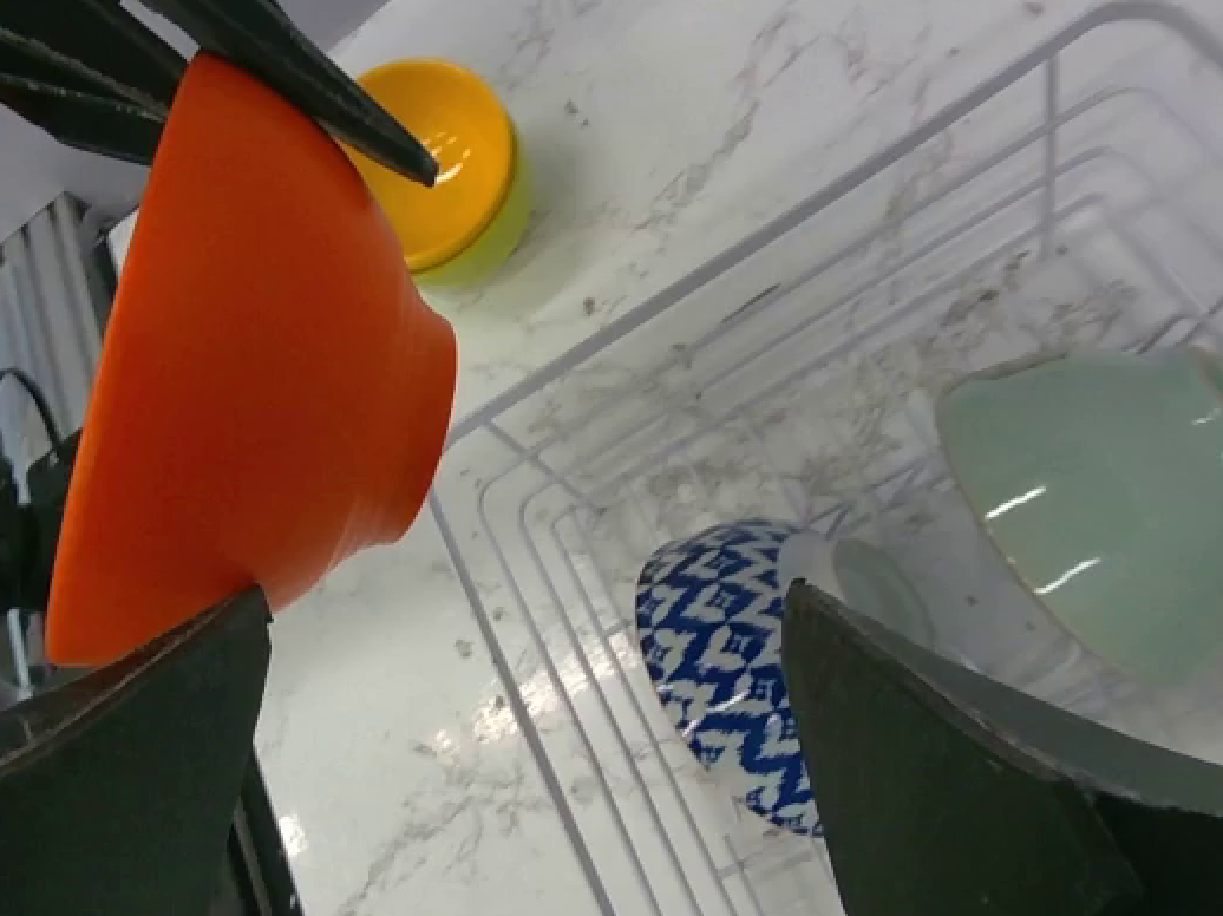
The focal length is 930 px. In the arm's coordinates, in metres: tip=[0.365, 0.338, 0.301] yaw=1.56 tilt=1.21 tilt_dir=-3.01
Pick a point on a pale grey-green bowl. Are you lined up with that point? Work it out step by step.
Pale grey-green bowl: pixel (1127, 478)
Where the gripper would land if lowered straight down: (708, 695)
Offset right in the image: about 0.123 m
Offset up in the image: about 0.055 m
Image right, in the arm's axes = (cos(yaw), sin(yaw)) = (cos(1.56), sin(1.56)) = (0.011, 1.000)
Image up, in the arm's axes = (-sin(yaw), cos(yaw)) = (-1.000, 0.011)
Move = offset right * image right + offset up * image up = 0.123 * (0.011, 1.000) + 0.055 * (-1.000, 0.011) = (-0.054, 0.124) m
Target = tip + move = (0.365, 0.338) + (-0.054, 0.124) = (0.311, 0.462) m
Length of the move = sqrt((-0.054)^2 + 0.124^2) = 0.135 m
Lined up (within 0.02 m)? 0.135 >= 0.02, so no
